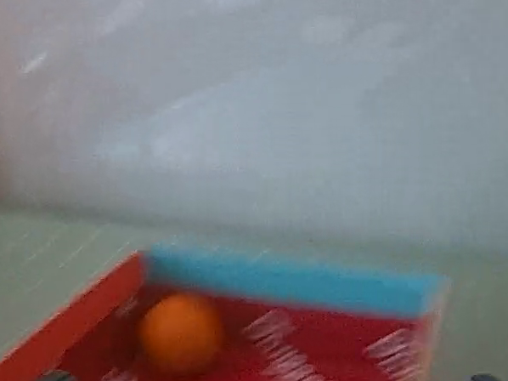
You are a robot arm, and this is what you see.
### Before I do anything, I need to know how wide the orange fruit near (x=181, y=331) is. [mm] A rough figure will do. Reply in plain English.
I'd estimate 42 mm.

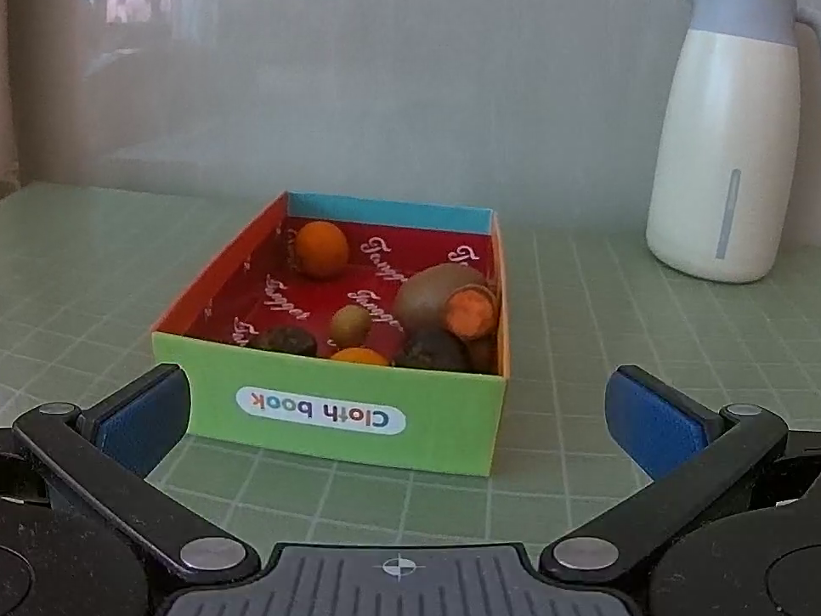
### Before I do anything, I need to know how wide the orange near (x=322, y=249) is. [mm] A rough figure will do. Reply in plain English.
I'd estimate 40 mm.

